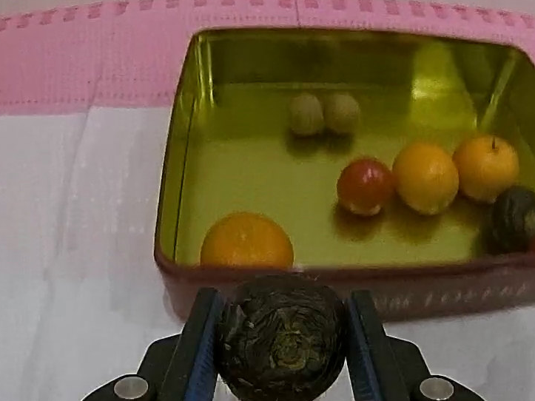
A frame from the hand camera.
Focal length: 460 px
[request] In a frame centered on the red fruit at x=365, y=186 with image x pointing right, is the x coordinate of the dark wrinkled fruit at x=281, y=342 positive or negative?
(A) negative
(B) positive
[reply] (A) negative
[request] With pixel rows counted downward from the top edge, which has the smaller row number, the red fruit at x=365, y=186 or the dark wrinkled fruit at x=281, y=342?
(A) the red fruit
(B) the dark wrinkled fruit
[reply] (A) the red fruit
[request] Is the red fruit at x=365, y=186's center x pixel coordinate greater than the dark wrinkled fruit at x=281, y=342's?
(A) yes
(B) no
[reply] (A) yes
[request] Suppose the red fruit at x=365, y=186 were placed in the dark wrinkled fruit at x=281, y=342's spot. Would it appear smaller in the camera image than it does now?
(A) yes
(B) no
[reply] (B) no
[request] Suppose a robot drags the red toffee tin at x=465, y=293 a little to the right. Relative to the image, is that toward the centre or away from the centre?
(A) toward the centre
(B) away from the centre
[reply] (B) away from the centre
